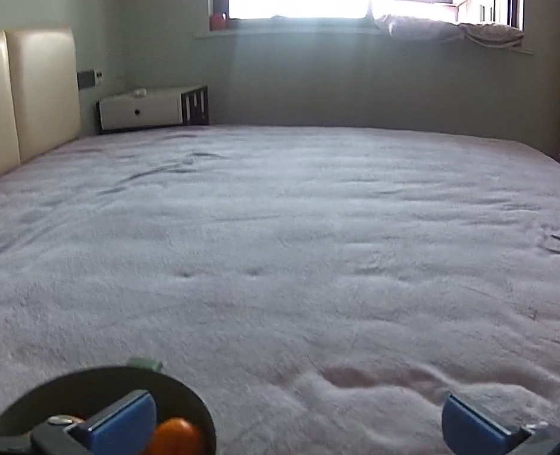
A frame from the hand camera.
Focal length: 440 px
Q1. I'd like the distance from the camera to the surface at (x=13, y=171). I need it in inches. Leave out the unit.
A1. 55.0

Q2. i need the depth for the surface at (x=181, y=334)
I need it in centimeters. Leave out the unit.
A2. 51.4

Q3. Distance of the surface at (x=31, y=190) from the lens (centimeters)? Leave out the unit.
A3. 115.3

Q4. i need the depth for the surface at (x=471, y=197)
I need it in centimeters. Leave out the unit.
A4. 95.3

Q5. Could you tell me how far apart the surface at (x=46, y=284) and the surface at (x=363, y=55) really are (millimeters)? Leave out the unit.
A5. 2070

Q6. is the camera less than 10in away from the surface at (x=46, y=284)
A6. No

